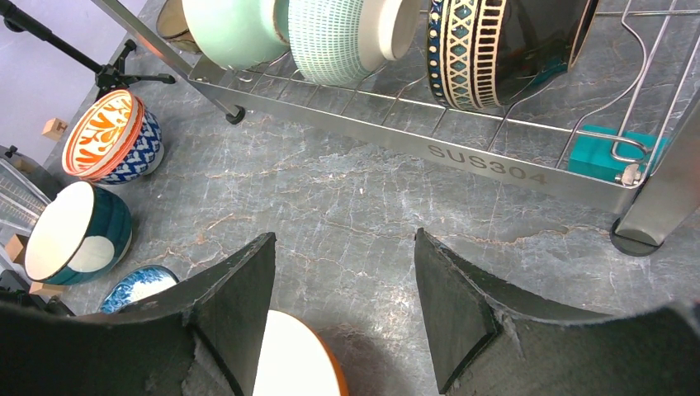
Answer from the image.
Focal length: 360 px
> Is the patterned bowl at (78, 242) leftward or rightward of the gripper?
Left
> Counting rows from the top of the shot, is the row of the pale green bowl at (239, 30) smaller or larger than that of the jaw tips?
Smaller
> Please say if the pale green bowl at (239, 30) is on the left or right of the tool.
Left
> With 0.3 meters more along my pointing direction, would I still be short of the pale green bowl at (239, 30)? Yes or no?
No
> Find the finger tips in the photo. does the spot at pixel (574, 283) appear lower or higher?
Lower
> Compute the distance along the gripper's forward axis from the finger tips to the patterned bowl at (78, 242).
10.3 centimeters
